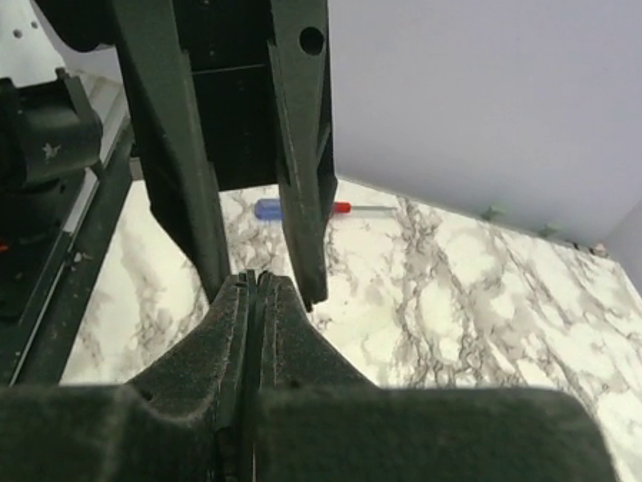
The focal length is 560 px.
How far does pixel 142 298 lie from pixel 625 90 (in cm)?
66.2

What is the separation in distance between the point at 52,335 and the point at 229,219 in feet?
0.739

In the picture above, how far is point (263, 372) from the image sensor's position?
0.084 metres

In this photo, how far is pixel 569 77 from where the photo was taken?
28.73 inches

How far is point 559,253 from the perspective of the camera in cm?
81.1

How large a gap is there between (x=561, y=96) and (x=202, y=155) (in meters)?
0.699

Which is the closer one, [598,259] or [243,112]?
[243,112]

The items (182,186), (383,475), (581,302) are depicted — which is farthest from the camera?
(581,302)

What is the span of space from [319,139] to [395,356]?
397 mm

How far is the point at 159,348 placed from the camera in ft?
1.484

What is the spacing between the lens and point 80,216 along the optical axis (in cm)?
52.3

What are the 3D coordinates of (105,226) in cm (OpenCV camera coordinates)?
(-20.8, -1.4, 52.7)

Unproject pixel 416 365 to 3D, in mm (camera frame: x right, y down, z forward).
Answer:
(91, 119, 550)

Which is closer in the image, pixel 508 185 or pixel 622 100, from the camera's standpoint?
pixel 622 100

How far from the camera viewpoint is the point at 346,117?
2.458 feet

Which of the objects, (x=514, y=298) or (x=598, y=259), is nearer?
(x=514, y=298)

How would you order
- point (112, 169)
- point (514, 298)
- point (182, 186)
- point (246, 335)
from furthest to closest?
point (514, 298), point (112, 169), point (182, 186), point (246, 335)

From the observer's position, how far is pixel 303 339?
0.319 feet

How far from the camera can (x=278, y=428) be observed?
3.2 centimetres

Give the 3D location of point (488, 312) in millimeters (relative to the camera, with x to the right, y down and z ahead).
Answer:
(189, 81, 651)

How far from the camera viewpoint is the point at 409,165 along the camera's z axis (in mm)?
804

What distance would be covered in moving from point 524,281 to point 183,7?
640 mm

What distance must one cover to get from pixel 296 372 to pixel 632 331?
2.545 feet
